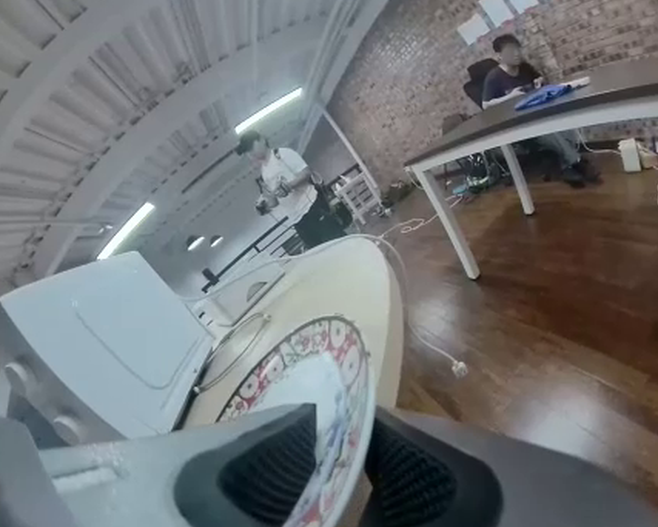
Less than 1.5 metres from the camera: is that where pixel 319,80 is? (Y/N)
N

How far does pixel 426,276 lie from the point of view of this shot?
Roughly 1.47 metres

